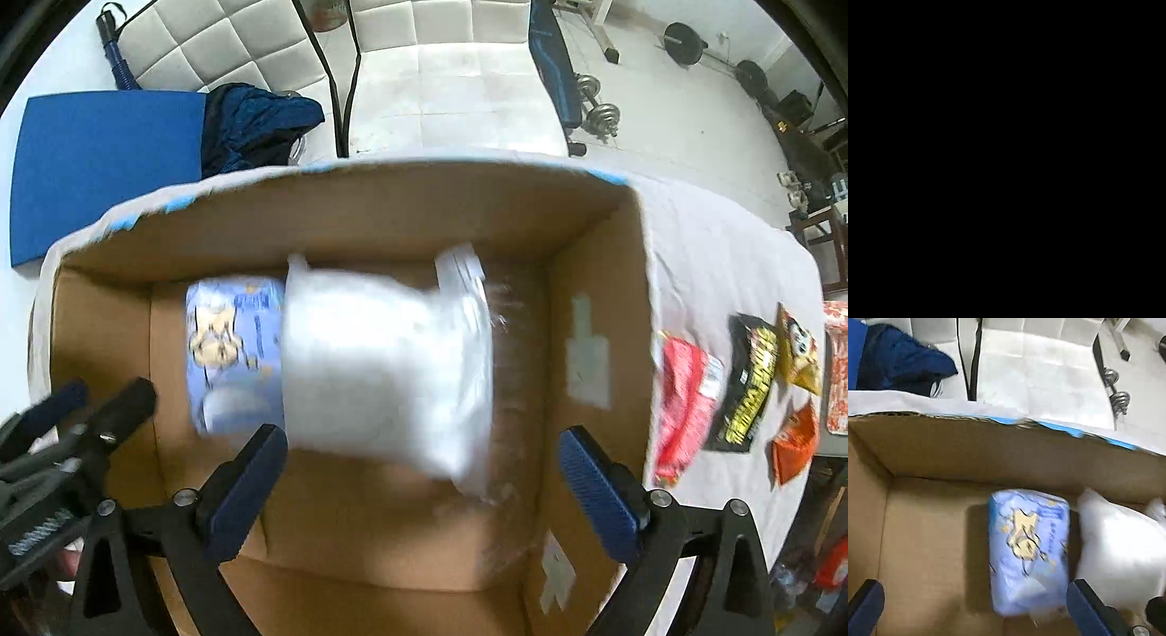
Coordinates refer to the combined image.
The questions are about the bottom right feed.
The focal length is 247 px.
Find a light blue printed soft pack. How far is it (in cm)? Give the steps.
Position in the image: (1028, 553)
Edge pixels: (1028, 490), (1028, 615)
Size in pixels = 615 - 490 = 125 px
Real size: about 10.1 cm
Distance from the camera = focal length * real size / size in pixels = 247 * 10.1 / 125 = 20.0 cm
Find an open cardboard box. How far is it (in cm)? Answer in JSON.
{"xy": [853, 521], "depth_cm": 16.0}
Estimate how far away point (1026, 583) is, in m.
0.182
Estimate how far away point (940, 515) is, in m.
0.223
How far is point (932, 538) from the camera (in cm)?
22.0
